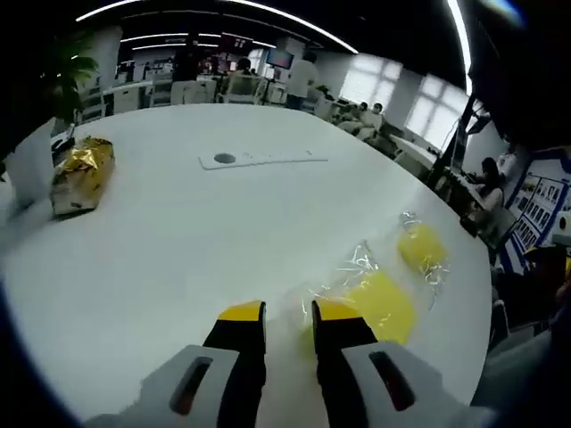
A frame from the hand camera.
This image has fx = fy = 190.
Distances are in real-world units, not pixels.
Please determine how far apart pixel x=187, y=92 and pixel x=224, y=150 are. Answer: 2437 mm
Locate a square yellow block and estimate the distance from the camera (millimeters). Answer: x=379, y=303, 133 mm
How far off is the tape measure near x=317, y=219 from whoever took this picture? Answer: I can't spot any tape measure.
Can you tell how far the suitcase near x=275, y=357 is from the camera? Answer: I can't find the suitcase in this picture.
